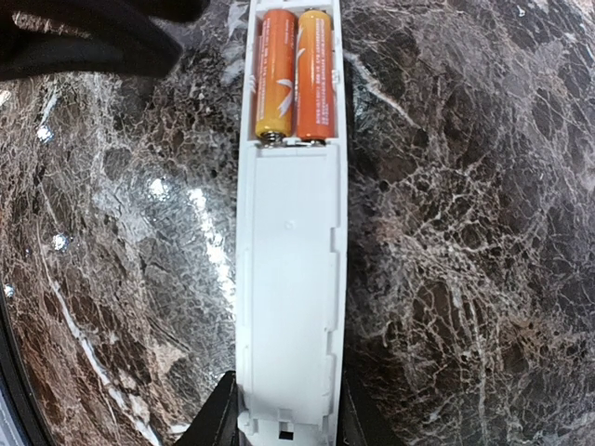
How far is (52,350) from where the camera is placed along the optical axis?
130 millimetres

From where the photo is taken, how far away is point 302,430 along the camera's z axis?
7.7cm

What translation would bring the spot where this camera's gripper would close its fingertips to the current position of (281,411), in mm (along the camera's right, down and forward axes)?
(-3, 0, -16)

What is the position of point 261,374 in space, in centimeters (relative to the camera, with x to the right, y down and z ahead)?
(-0.7, 4.1, 7.9)

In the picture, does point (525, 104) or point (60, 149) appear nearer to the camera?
point (525, 104)

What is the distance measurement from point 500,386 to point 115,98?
0.199m

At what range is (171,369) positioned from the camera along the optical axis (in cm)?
11.2

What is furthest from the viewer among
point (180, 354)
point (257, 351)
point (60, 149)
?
point (60, 149)

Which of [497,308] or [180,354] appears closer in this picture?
[497,308]

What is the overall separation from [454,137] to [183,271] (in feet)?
0.349

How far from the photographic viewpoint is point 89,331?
12.3 centimetres

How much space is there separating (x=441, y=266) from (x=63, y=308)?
16.8 cm

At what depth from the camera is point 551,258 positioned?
3.26 inches

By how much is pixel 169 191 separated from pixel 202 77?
0.048 metres

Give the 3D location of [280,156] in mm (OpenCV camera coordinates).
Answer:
(-2, -18, 83)

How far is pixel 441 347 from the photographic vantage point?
0.091 meters

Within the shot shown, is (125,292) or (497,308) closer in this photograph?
(497,308)

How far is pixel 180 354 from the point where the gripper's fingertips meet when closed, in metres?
0.046

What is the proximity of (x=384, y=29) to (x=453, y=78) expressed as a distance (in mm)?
32

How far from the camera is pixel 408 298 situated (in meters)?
0.094

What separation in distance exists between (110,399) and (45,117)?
0.158m

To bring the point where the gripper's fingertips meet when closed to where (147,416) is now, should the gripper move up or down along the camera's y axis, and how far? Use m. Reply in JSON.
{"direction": "down", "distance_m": 0.034}

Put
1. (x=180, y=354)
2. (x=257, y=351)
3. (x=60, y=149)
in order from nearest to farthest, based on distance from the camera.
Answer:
1. (x=257, y=351)
2. (x=180, y=354)
3. (x=60, y=149)

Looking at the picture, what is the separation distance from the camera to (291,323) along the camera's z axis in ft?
0.258

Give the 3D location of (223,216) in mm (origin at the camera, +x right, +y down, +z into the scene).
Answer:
(-23, -3, 110)

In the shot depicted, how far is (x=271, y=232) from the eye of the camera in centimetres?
8.1

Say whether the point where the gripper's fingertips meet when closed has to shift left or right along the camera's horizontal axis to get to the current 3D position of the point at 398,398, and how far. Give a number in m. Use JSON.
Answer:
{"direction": "right", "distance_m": 0.037}
